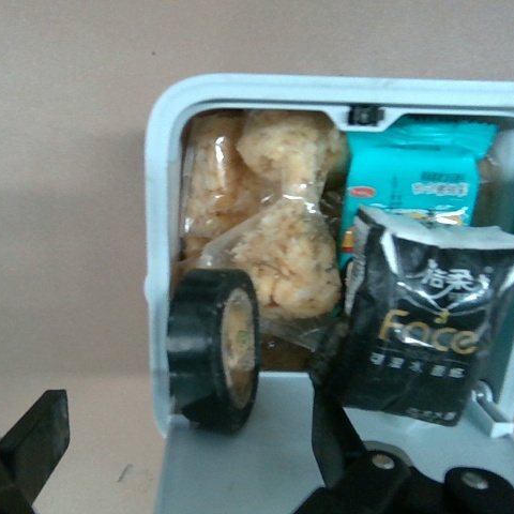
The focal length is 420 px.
Can the hand, opened 0.1 m, get around the black wrapper?
A) Yes
B) No
A) Yes
From this vantage point, how far off is the dark tape roll?
A) 0.143 m
B) 0.088 m
C) 0.054 m
A) 0.143 m
Give an estimate of the overall length of the dark tape roll.
A) 0.022 m
B) 0.063 m
C) 0.037 m
D) 0.013 m
B) 0.063 m
Work out how long the black wrapper is.
A) 0.048 m
B) 0.072 m
C) 0.109 m
B) 0.072 m
Let me check the distance from the black wrapper seen at (x=433, y=320) to the dark tape roll seen at (x=213, y=348).
A) 0.077 m
B) 0.028 m
C) 0.017 m
D) 0.046 m
A) 0.077 m
